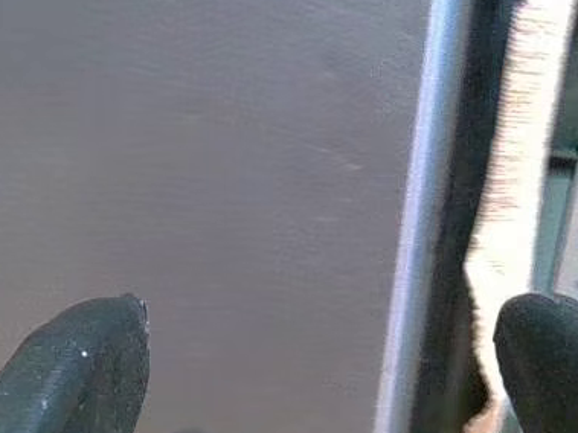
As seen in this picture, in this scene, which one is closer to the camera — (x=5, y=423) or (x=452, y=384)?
(x=5, y=423)

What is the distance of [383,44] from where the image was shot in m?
0.192

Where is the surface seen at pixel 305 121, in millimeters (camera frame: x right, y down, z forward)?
(6, -30, 200)

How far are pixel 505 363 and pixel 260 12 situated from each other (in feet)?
0.441

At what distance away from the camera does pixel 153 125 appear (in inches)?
8.08

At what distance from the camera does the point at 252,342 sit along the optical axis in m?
0.224

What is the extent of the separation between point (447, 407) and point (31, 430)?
184 millimetres

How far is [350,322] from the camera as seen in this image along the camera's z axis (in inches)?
8.63

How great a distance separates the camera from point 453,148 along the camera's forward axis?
0.656 feet

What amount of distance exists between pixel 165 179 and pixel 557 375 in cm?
15.3

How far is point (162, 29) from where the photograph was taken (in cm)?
19.6

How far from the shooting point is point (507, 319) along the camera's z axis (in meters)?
0.099

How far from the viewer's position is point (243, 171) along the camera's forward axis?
0.207 meters

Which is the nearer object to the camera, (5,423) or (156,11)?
(5,423)

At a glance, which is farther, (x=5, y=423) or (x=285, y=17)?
(x=285, y=17)

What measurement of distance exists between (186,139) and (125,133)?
0.068ft

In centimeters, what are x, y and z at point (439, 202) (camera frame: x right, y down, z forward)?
(5.0, -0.4, 20.5)

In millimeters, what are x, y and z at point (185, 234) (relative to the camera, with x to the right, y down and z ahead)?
(-36, 6, 214)

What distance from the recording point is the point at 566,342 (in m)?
0.081

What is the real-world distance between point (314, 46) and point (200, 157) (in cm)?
5.1

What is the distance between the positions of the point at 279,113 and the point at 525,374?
0.128 meters
